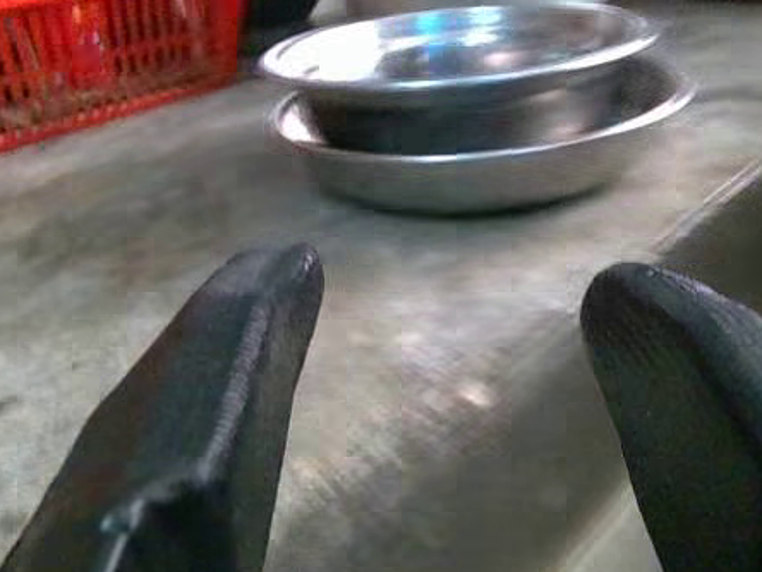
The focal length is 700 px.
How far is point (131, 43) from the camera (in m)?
0.446
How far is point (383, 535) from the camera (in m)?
0.153
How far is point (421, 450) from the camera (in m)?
0.159
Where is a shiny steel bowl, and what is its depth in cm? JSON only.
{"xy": [441, 59], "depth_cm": 35.0}
